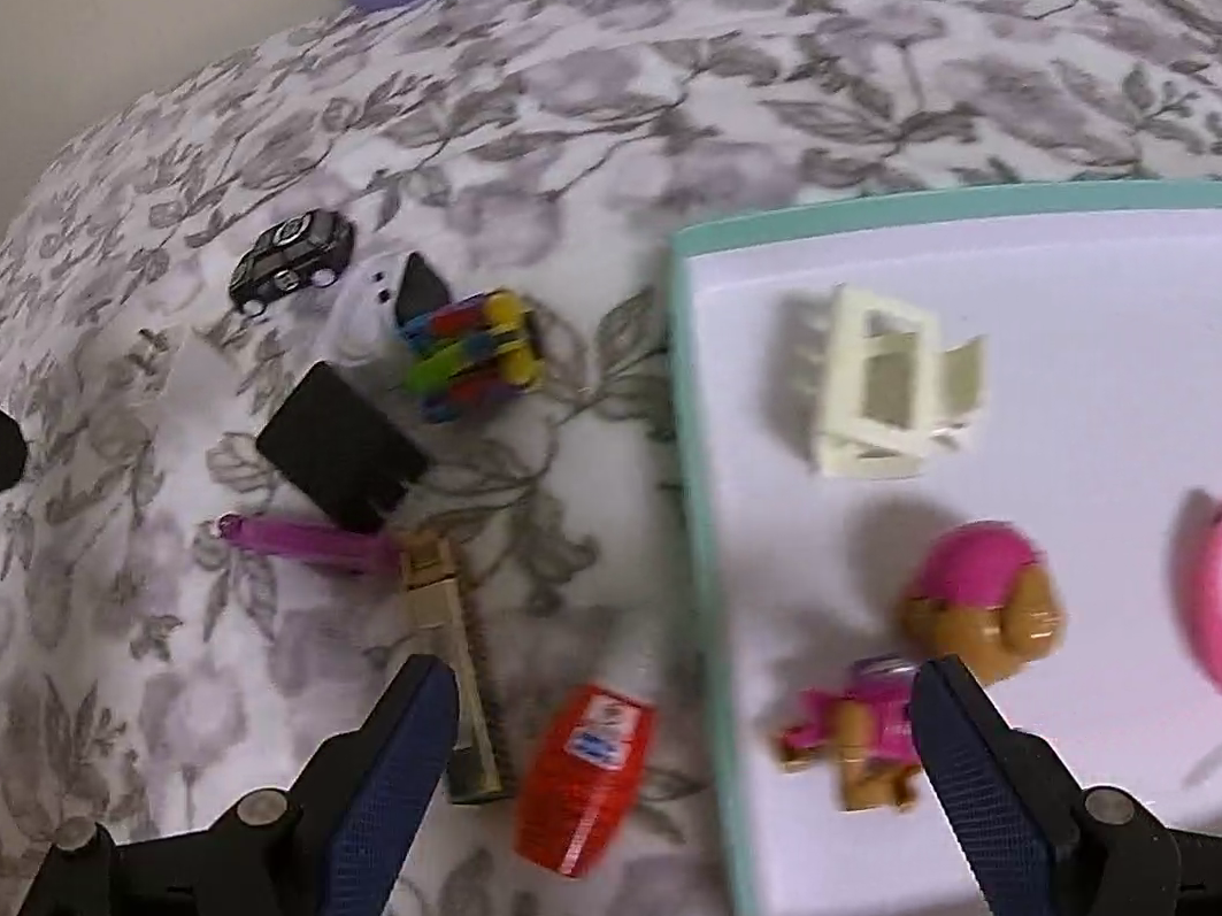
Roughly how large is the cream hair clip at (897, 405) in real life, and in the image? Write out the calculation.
Real size ≈ 5.2 cm
Edges: (887, 479), (912, 306)
Size in pixels = √((912 - 887)² + (479 - 306)²) = 175 px
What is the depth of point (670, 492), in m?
0.217
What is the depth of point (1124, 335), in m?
0.208
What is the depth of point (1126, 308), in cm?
21.2
